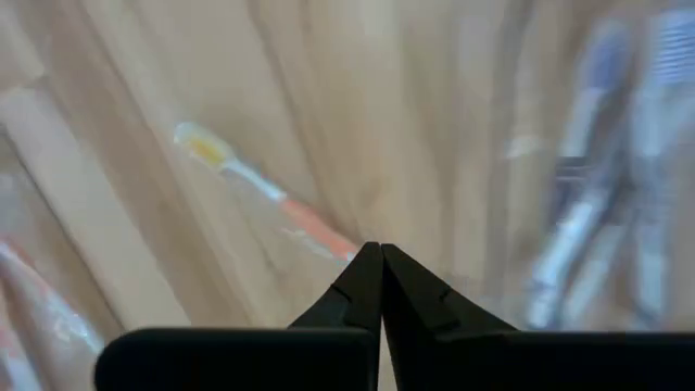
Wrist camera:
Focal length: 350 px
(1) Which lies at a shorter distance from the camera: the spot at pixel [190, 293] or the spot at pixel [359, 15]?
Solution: The spot at pixel [359, 15].
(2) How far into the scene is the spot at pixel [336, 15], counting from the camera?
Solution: 6.9 in.
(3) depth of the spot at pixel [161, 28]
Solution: 7.0 in.
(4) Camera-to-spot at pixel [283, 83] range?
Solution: 7.3 in.
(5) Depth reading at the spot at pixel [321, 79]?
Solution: 7.3 in.
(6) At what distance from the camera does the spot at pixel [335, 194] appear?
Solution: 8.1 in.
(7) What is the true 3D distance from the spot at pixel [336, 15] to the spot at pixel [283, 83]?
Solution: 1.7 in.
